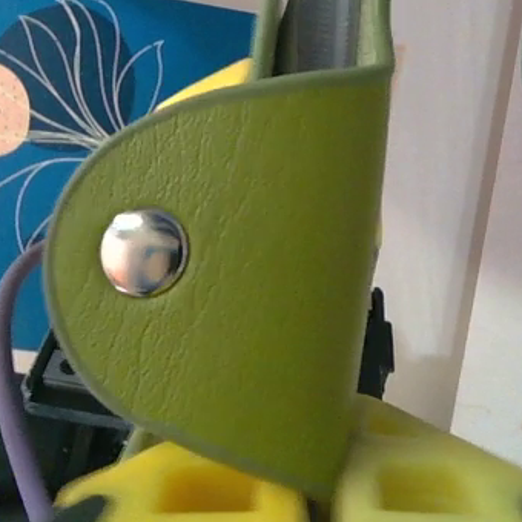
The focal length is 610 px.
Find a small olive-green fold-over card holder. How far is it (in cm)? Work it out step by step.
Position in the image: (235, 364)
Opposite edges: (77, 172), (378, 210)
Span in the image = sqrt((378 - 77)**2 + (210 - 172)**2) = 303 px
Actual span ~ 3.4 cm
Distance from the camera = focal length * actual span / span in the image = 610 * 3.4 / 303 = 6.8 cm
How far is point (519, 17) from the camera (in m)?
0.677
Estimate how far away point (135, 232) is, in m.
0.064
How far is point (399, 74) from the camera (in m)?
0.692
